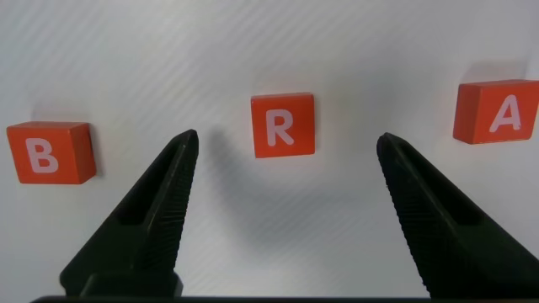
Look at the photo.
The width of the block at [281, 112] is 2.9 cm.
